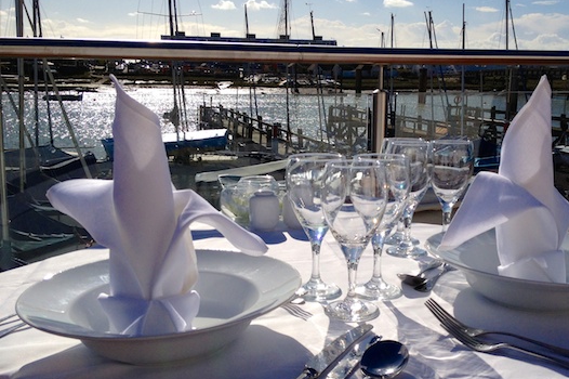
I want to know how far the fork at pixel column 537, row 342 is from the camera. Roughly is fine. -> 76 cm
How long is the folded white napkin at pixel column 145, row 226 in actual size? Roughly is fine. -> 24 cm
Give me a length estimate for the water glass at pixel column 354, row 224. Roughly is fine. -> 16 cm
